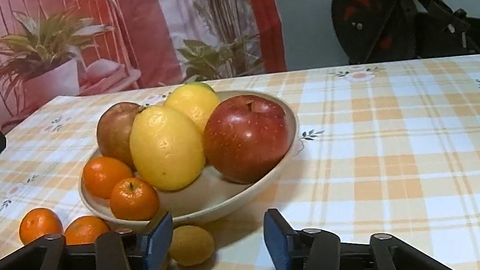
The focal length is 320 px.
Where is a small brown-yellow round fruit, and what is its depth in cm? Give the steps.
Location: (193, 243)
Opposite edges: (187, 266), (197, 226)
Apparent size = √((197 − 187)² + (266 − 226)²) = 41 px
Actual size ≈ 2.5 cm
Depth = focal length × actual size / apparent size = 320 × 2.5 / 41 = 19.5 cm
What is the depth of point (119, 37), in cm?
75.2
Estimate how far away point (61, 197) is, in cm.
30.1
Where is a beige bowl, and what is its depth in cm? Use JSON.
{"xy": [186, 204], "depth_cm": 23.7}
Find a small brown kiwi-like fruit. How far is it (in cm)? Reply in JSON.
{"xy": [114, 128], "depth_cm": 27.3}
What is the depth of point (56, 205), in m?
0.290
